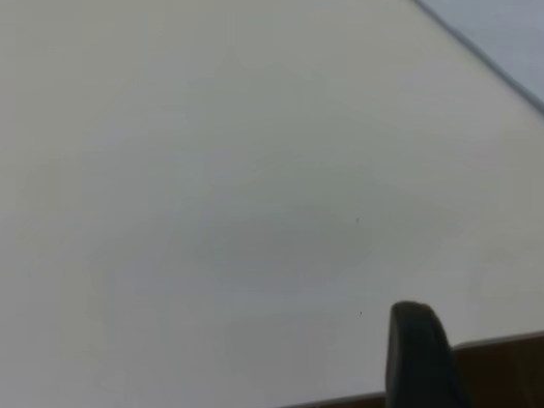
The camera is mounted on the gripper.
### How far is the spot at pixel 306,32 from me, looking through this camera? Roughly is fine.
23 inches

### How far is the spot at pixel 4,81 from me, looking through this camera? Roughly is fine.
23 inches

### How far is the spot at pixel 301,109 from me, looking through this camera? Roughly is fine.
22 inches

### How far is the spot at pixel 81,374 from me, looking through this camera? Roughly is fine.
19 inches

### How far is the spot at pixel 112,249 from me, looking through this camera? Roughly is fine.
20 inches

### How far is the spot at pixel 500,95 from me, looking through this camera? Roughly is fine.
22 inches

